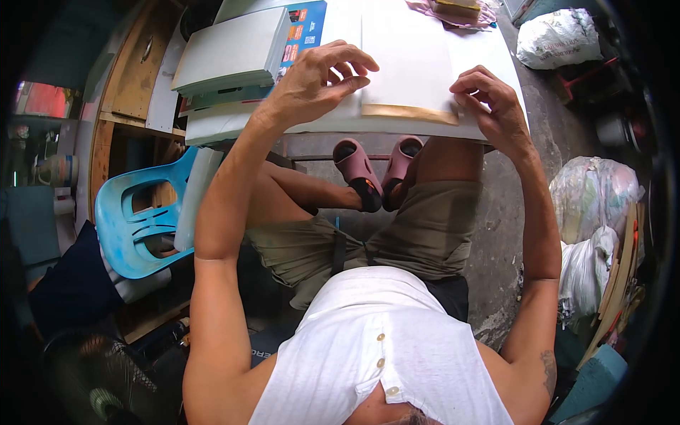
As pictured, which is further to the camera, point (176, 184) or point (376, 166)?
point (376, 166)

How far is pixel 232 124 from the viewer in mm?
296

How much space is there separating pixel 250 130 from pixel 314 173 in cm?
85.2

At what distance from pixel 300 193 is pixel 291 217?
7.3 centimetres

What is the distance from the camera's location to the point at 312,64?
0.182 meters

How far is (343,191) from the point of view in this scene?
0.668 m

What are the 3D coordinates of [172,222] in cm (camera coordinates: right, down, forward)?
(-63.5, 4.2, 65.4)

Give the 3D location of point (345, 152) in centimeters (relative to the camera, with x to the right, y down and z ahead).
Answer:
(1.9, -20.7, 73.7)

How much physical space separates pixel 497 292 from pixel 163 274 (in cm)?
176.4

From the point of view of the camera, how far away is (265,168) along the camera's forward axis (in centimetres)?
53.2

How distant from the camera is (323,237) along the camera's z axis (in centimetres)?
53.1

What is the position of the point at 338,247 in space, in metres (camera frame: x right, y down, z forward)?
(-0.004, 0.077, 0.484)

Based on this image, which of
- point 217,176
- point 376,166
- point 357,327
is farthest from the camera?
point 376,166

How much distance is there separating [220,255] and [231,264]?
3.4 centimetres

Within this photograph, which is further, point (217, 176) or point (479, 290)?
point (479, 290)

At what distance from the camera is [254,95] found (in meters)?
0.287

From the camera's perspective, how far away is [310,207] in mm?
571

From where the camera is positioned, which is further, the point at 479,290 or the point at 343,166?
the point at 479,290

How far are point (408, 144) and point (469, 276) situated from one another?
82.4 centimetres

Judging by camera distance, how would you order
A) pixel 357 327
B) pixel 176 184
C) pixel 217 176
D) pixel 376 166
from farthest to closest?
pixel 376 166
pixel 176 184
pixel 357 327
pixel 217 176

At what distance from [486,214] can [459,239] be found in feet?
2.562

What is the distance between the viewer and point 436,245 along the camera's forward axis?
1.347ft

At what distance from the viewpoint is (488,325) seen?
1.029 meters
